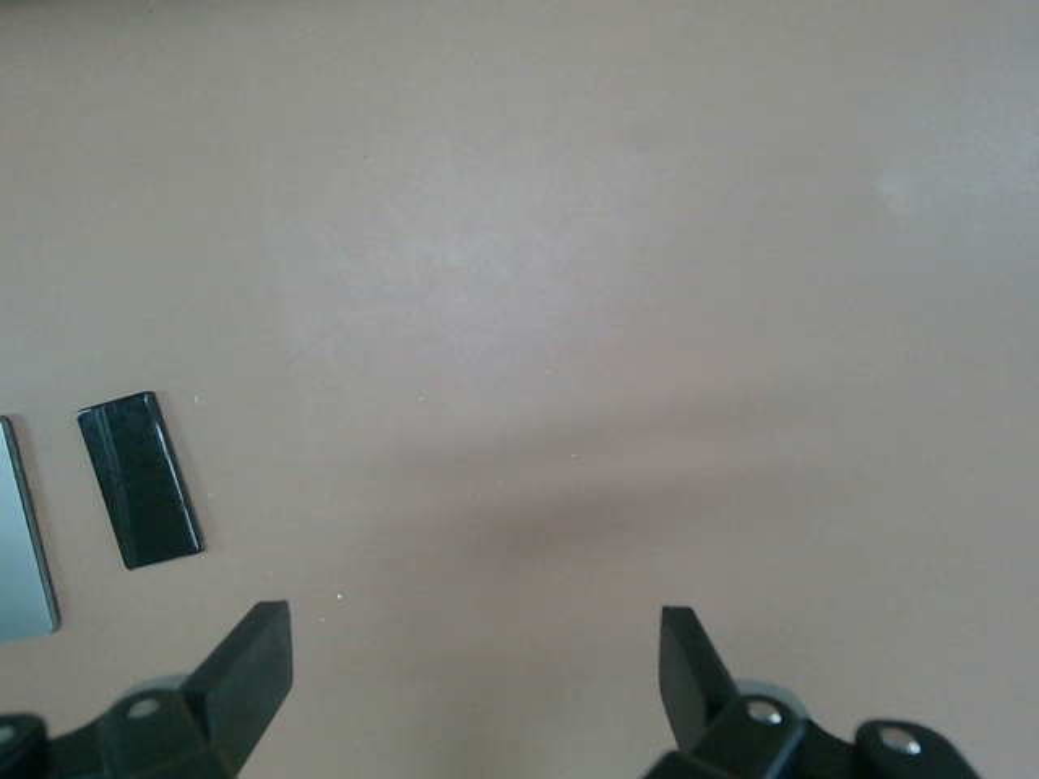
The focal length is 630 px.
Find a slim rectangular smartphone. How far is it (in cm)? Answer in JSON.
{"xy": [124, 430], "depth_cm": 57.5}
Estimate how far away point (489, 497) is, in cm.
58.5
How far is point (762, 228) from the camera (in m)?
0.56
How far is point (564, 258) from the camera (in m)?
0.56
